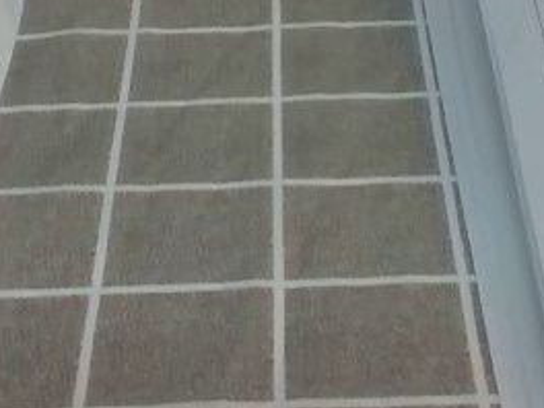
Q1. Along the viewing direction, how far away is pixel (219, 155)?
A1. Roughly 367 millimeters from the viewpoint.

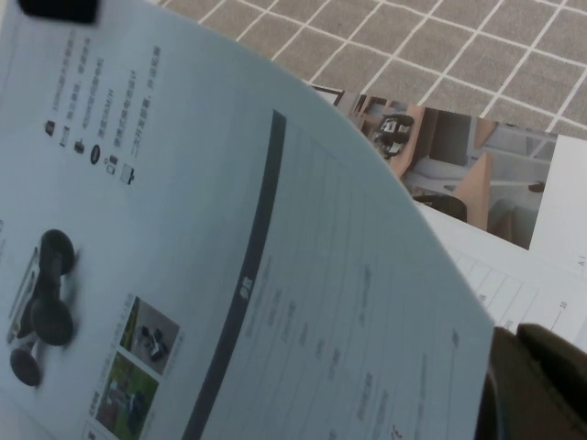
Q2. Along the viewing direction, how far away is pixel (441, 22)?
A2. Roughly 409 millimeters from the viewpoint.

